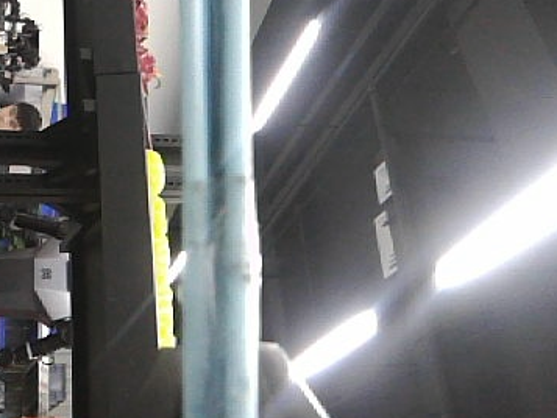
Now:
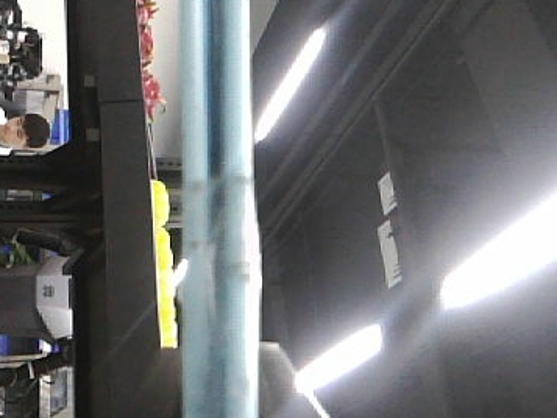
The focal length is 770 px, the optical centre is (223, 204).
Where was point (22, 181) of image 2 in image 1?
[20, 157]
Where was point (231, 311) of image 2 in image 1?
moved
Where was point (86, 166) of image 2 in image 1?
[83, 138]
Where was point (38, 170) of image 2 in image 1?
[36, 146]
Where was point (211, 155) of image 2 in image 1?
moved
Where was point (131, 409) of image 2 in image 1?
on the gripper
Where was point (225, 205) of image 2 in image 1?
moved
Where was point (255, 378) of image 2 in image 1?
on the gripper
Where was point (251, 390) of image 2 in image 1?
on the gripper
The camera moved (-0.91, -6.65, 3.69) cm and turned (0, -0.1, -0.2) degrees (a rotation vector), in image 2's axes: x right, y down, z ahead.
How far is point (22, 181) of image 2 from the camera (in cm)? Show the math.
Match in image 1: (20, 157)
Lens distortion: small
With the camera's turn undone = (20, 157) rotated by (0, 0.1, 0.2) degrees = (22, 156)
Shift in y = 156 - 181 = -25 px
Pixels from centre = 156 - 204 = -48 px
Depth = (focal length · move down - pixels from centre · move ahead) / shift = (770 · (-6.65) - (-48) · 3.69) / (-25) = (-5120.5 - (-177.12)) / (-25) = -4943.38 / (-25) = 197.7 cm
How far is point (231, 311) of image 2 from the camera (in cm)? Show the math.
Match in image 1: it moved, so can't triangulate
Depth by eye ≈ 9.1 cm
